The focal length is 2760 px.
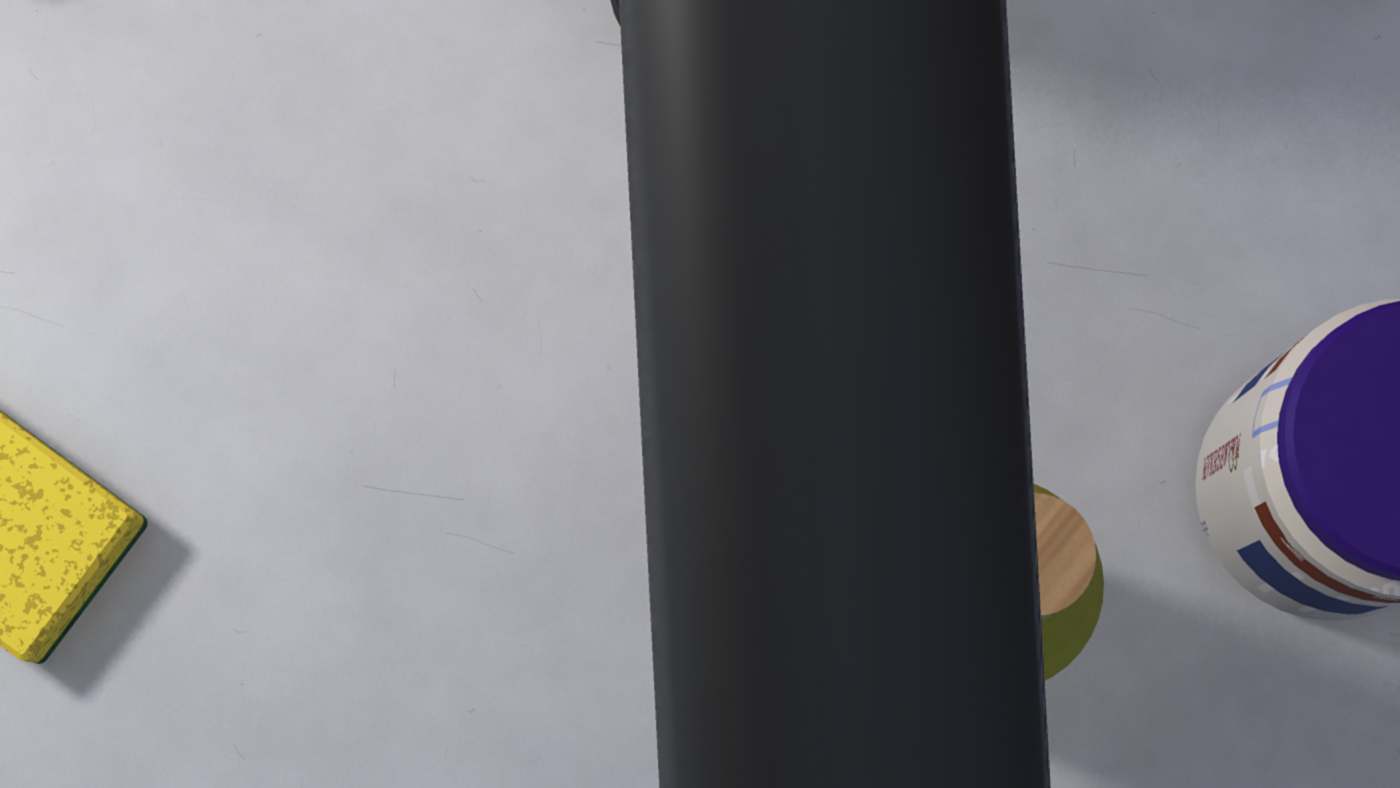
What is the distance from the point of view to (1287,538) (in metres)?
0.799

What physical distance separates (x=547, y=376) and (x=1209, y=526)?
0.726ft

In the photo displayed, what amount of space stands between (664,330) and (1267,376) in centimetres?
54.8

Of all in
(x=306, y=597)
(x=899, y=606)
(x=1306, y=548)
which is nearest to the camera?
(x=899, y=606)

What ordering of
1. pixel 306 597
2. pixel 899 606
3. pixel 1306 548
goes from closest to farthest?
pixel 899 606, pixel 1306 548, pixel 306 597

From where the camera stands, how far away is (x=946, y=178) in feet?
0.960

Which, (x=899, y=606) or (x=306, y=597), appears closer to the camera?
(x=899, y=606)

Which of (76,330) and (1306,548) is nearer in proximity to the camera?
(1306,548)

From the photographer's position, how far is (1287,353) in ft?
2.659

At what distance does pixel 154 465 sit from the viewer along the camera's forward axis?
35.85 inches

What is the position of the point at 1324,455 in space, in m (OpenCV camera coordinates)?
(0.175, 0.017, 0.775)

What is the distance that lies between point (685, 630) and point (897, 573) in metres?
0.025

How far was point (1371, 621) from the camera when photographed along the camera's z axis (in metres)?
0.902

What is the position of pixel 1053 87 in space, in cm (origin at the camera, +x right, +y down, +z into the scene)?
(11.9, -10.3, 92.8)

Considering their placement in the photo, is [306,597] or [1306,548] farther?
[306,597]

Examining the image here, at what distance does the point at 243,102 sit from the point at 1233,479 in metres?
0.350

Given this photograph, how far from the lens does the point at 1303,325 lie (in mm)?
916

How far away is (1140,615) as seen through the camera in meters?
0.902

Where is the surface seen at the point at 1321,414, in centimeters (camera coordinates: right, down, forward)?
(17.5, 0.6, 77.7)

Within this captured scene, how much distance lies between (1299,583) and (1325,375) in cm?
8.3

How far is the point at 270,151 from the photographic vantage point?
3.037 ft

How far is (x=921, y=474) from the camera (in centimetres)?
28.9

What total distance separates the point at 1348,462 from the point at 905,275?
20.17 inches
